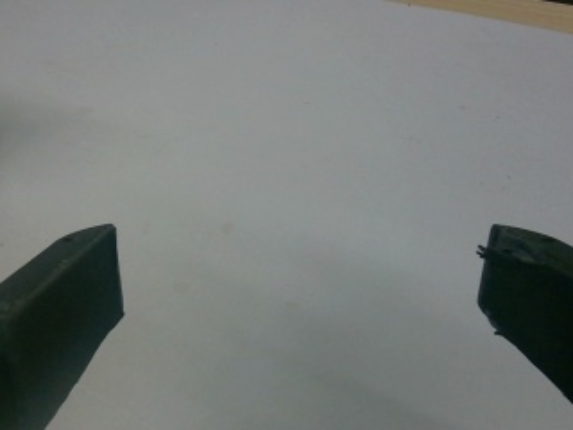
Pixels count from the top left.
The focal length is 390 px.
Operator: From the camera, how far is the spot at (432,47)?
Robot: 0.320 meters
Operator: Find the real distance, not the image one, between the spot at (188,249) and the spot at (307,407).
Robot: 0.101 meters
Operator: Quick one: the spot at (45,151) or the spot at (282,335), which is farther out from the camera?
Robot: The spot at (45,151)
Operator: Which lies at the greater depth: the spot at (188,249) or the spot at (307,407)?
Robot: The spot at (188,249)
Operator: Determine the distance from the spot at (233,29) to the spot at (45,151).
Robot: 0.187 meters
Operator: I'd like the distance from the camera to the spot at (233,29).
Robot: 0.338 meters
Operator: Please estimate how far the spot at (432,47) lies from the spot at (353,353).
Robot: 0.257 meters
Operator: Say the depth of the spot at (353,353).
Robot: 0.185 meters
